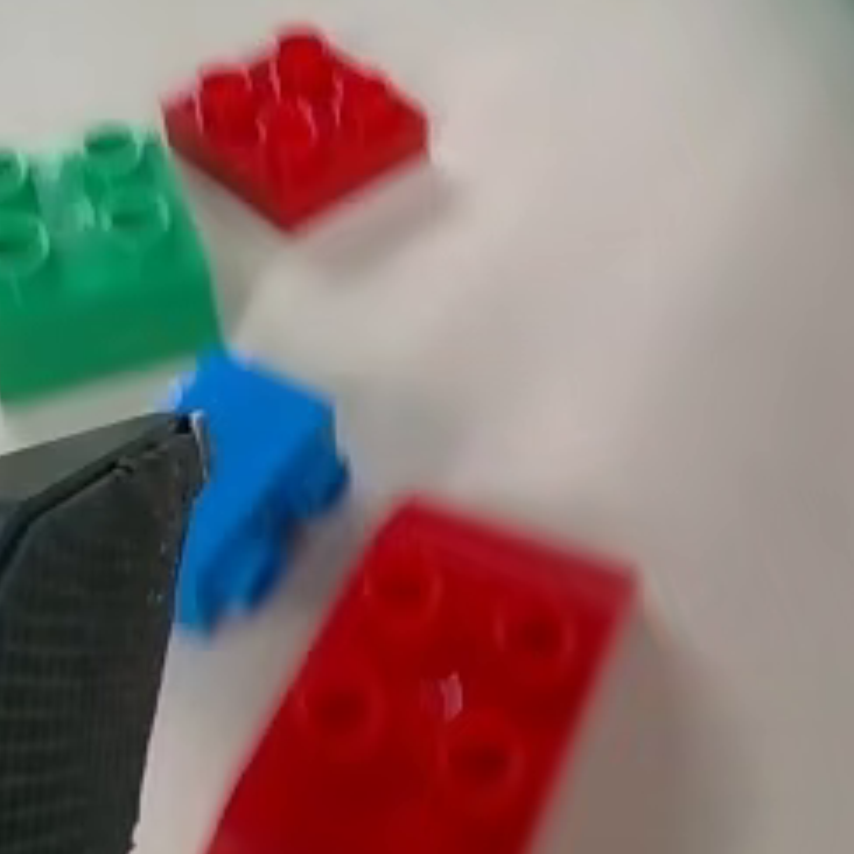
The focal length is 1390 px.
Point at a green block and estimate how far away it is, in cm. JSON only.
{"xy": [78, 246], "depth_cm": 19.2}
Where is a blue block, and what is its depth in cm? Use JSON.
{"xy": [274, 456], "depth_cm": 17.2}
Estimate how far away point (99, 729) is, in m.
0.081
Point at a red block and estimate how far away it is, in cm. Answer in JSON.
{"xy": [369, 852], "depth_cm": 13.8}
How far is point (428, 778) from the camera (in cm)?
14.4
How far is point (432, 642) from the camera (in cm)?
15.5
